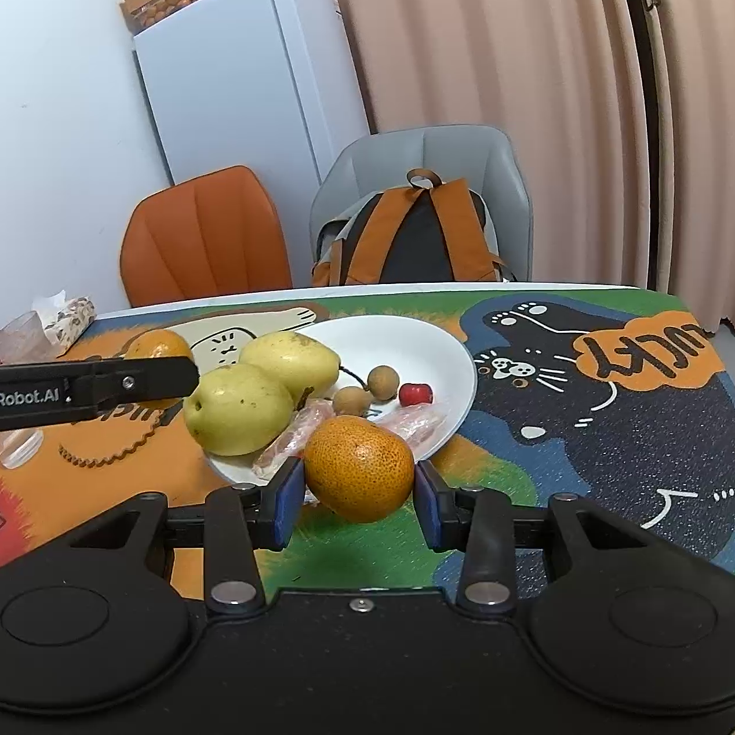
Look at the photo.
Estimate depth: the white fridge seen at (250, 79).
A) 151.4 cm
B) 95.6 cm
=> B)
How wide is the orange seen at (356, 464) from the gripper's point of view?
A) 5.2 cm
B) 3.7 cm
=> B)
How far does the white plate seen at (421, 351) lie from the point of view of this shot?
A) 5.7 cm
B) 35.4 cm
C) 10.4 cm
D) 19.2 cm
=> B)
